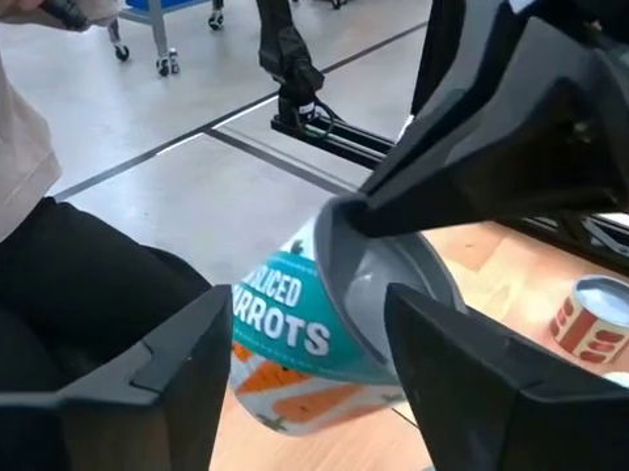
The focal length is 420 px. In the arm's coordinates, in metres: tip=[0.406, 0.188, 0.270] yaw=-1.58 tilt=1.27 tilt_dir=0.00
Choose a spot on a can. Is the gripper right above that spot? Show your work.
Can: pixel (604, 314)
Where the gripper would land: (315, 304)
Gap right in the image ~ 0.287 m
Gap up in the image ~ 0.182 m, ignoring height (the point only appears below the landing spot because of the viewpoint)
Image right, in the arm's axes = (cos(yaw), sin(yaw)) = (cos(-1.58), sin(-1.58)) = (-0.009, -1.000)
Image up, in the arm's axes = (-sin(yaw), cos(yaw)) = (1.000, -0.009)
Move = gap right * image right + gap up * image up = 0.287 * (-0.009, -1.000) + 0.182 * (1.000, -0.009) = (0.179, -0.289) m
New position = tip + move = (0.406, 0.188) + (0.179, -0.289) = (0.585, -0.101) m
Distance to move = sqrt(0.179**2 + (-0.289)**2) = 0.340 m
Lined up (within 0.02 m)? 0.340 >= 0.02, so no
